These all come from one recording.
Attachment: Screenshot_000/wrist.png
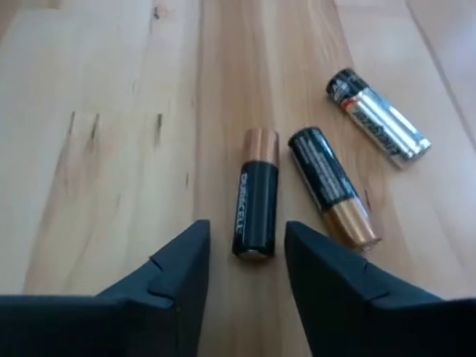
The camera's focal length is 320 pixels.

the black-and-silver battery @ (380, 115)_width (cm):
1.5
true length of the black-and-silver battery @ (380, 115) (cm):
4.9
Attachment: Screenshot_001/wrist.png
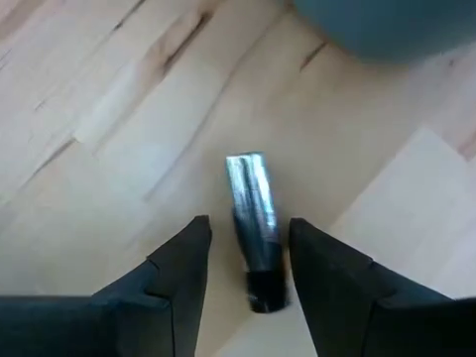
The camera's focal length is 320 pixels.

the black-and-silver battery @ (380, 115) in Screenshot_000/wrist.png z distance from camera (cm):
12.9
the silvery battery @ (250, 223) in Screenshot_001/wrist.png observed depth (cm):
9.4
